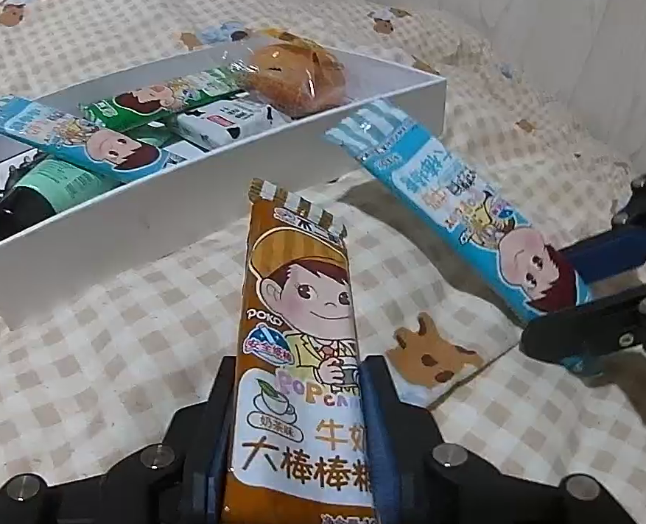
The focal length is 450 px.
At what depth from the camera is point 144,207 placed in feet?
0.540

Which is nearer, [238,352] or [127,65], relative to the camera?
[238,352]

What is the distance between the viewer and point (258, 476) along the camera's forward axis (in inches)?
3.17

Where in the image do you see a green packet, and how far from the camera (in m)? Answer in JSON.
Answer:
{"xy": [157, 98], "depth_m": 0.251}

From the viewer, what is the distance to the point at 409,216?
183 mm

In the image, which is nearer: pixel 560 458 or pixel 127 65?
pixel 560 458

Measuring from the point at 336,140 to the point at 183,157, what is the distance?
0.386 feet

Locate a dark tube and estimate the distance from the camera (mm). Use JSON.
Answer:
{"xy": [41, 194], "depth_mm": 171}

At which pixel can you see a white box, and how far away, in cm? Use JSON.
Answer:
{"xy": [135, 246], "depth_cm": 17.1}

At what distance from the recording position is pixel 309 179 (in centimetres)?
21.8

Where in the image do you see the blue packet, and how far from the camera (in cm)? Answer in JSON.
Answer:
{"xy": [444, 194], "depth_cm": 16.3}

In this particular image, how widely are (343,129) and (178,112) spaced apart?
139 mm

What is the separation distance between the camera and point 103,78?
28.8 cm

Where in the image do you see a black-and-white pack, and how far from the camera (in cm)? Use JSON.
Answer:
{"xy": [225, 124], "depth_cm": 24.5}

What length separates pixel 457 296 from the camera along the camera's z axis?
0.532 feet

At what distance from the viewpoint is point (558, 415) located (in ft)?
0.436

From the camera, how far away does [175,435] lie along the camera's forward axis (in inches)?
3.33

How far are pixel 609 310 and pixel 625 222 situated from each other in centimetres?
5.3

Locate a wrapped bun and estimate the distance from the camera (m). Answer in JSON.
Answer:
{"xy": [299, 75], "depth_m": 0.247}

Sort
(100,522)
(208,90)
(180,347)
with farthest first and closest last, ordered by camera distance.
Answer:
(208,90) → (180,347) → (100,522)

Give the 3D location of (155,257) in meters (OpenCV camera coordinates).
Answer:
(-0.070, -0.002, 0.180)

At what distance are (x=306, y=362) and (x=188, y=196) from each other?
9.8 centimetres

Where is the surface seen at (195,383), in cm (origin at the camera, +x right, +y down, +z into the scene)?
(-3.7, 3.5, 12.4)
